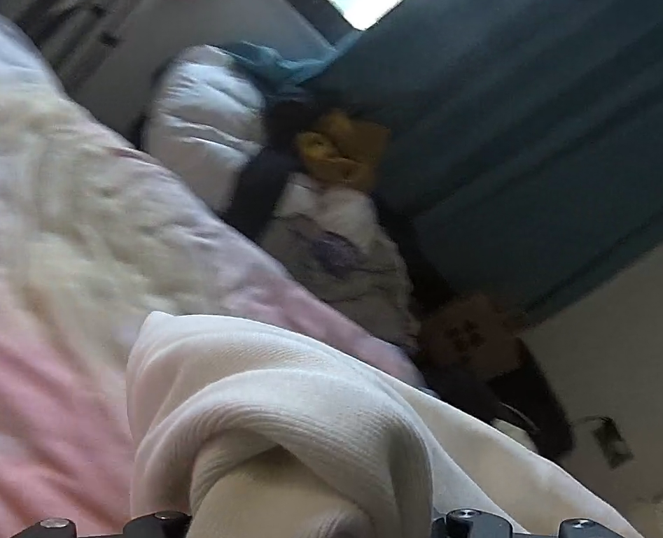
The distance separating the surface at (299, 57) and the surface at (99, 212) is roughly 1.24 meters.
Between the surface at (140, 178) and the surface at (303, 196), the object deeper in the scene is the surface at (303, 196).
The direct distance between the surface at (303, 196) and the surface at (463, 394) works out to 0.64 meters.
For the surface at (463, 394) versus the surface at (564, 264), closer to the camera is the surface at (463, 394).
Out of the surface at (299, 57) and the surface at (333, 238), closest to the camera is the surface at (333, 238).
From the look of it, the surface at (99, 212) is 0.48 meters from the camera.
The direct distance between the surface at (564, 264) and the surface at (140, 178) works out to 1.72 meters.
